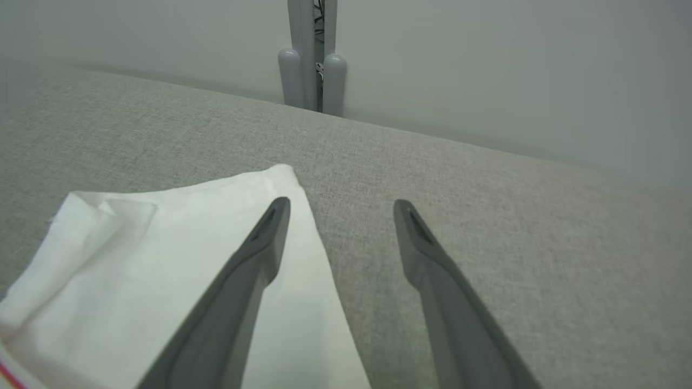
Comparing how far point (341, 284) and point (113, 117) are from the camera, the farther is point (113, 117).
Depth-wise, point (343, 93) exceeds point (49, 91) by 25.6cm.
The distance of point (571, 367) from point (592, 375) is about 1.1cm.
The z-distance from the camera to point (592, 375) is 11.9cm.
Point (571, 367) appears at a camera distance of 12.0cm.
